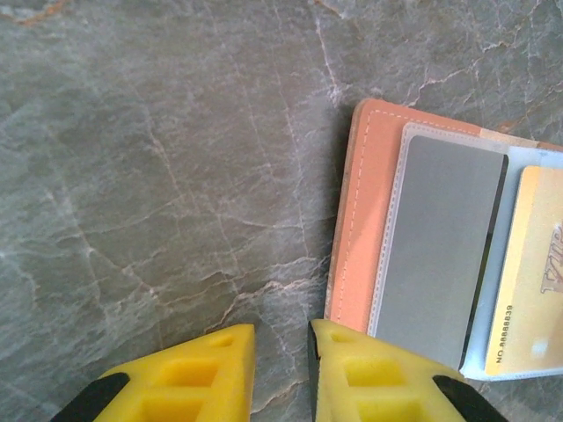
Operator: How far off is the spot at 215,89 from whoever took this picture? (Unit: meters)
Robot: 0.080 meters
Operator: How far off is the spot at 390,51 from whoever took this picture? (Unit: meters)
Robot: 0.103 meters
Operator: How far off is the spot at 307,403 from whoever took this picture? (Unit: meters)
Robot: 0.112 meters
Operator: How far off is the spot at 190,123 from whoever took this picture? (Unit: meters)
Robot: 0.079 meters
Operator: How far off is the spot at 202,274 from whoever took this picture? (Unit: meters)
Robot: 0.087 meters
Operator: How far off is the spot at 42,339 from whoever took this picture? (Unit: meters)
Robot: 0.072 meters
